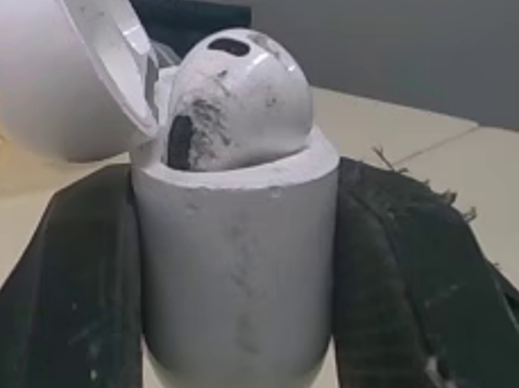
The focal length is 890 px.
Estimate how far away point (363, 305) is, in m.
0.076
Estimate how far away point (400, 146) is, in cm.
66.8
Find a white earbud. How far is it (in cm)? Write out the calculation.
Location: (241, 110)
Opposite edges: (168, 100), (311, 100)
Span in pixels = 311 - 168 = 143 px
Actual span ~ 1.4 cm
Depth = focal length * actual span / span in pixels = 890 * 1.4 / 143 = 8.7 cm
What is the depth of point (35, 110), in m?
0.083
